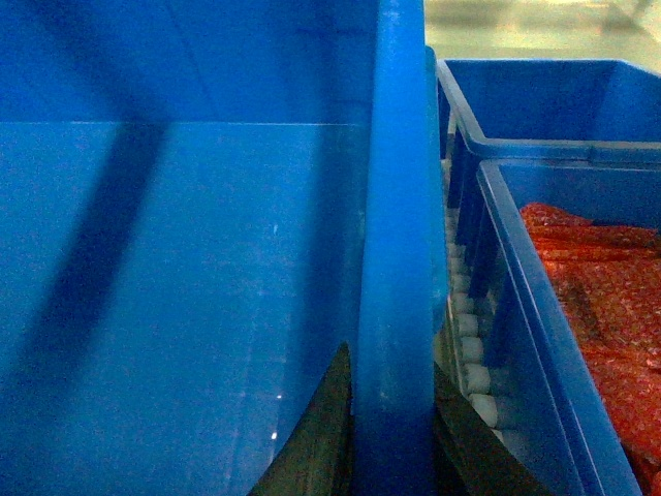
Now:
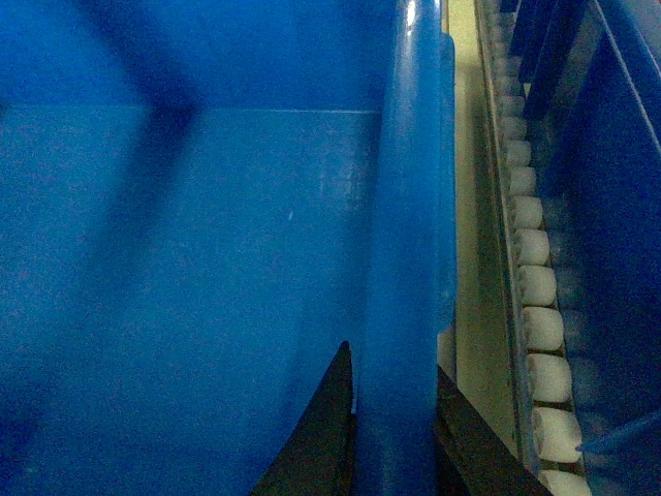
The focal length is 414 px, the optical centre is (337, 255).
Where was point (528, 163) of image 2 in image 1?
[476, 338]
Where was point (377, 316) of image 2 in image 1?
on the gripper
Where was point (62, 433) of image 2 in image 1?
out of view
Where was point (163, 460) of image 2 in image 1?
out of view
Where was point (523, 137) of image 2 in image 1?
[470, 315]
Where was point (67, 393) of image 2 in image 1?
out of view
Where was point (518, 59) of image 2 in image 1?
[461, 250]
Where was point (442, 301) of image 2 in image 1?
on the gripper
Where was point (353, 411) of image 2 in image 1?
on the gripper
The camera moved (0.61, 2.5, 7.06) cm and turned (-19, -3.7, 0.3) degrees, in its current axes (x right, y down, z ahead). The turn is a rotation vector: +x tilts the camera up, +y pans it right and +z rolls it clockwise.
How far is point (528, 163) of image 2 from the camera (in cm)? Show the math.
Same point in image 1: (476, 338)
Lens distortion: small
With the camera's turn undone = (476, 338) rotated by (19, 3.7, -0.3) degrees = (505, 199)
Disparity in y = 199 - 163 = 36 px
Pixels from centre = 199 - 255 = -56 px
Depth = (focal length * move down - pixels from centre * move ahead) / disparity = (414 * 2.5 - (-56) * 7.06) / 36 = (1035 - (-395.36)) / 36 = 1430.36 / 36 = 39.7 cm
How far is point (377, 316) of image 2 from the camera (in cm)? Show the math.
Same point in image 1: it moves with the camera, so can't triangulate
Depth ~ 8.8 cm
